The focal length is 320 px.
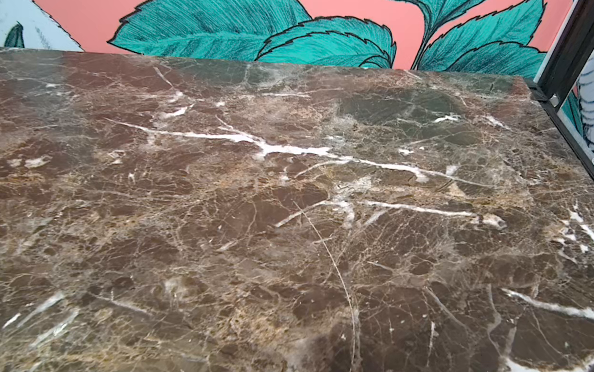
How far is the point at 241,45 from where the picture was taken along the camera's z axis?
0.43m

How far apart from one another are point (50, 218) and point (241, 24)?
0.28 metres

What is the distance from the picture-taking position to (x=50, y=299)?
203 mm

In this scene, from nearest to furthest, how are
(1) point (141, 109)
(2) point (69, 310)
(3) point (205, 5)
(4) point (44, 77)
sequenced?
(2) point (69, 310)
(1) point (141, 109)
(4) point (44, 77)
(3) point (205, 5)

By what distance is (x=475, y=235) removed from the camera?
0.21 meters

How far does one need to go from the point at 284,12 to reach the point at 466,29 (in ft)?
0.70

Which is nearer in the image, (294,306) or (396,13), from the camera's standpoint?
(294,306)

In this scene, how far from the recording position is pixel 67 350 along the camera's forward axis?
18.1cm

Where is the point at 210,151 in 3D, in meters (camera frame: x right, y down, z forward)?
(-0.067, -0.024, 0.287)

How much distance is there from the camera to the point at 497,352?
0.15 meters

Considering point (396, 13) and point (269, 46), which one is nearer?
point (396, 13)

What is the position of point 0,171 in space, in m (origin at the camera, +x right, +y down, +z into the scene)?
(-0.211, -0.006, 0.282)

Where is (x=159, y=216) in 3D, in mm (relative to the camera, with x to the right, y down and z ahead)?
(-91, 22, 241)

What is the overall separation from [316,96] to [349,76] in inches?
2.11

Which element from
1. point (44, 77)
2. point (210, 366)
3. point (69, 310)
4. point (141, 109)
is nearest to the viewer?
point (210, 366)

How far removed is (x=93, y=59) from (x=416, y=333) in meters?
0.41

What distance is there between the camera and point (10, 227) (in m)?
0.24

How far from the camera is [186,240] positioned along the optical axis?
22.5 centimetres

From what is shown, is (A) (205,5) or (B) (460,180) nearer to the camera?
(B) (460,180)

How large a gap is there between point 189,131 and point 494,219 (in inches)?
10.27

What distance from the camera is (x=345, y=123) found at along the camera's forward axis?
0.31 meters

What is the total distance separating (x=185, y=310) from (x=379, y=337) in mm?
111

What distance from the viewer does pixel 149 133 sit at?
308 mm
